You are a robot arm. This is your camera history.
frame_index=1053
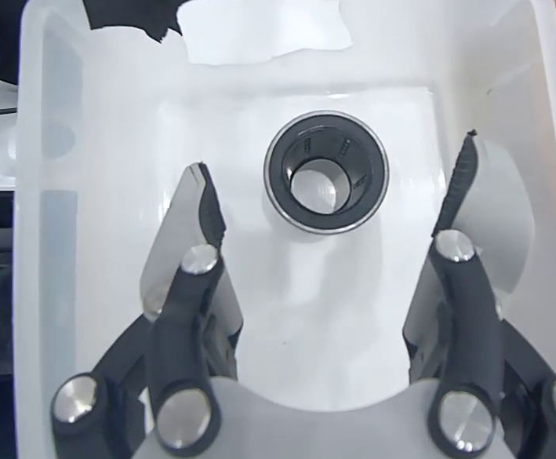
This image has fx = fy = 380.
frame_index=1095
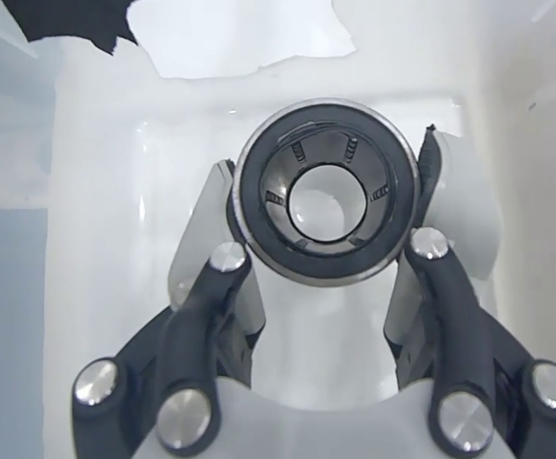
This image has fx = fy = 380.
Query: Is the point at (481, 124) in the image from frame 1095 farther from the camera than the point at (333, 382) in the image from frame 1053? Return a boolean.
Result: false
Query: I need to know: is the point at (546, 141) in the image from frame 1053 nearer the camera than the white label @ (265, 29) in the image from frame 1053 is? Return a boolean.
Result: true
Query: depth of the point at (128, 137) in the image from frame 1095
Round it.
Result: 20 cm
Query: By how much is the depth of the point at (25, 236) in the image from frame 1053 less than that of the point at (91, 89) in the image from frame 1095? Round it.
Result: 6 cm
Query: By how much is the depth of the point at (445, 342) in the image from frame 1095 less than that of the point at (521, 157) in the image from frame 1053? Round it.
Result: 7 cm
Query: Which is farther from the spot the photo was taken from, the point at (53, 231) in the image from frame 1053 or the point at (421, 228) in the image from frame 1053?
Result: the point at (421, 228) in the image from frame 1053
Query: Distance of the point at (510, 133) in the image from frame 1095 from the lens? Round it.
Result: 14 cm
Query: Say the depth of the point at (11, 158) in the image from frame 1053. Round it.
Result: 46 cm
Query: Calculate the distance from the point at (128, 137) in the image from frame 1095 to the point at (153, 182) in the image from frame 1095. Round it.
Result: 3 cm
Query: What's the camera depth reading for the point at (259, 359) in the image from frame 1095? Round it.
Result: 19 cm
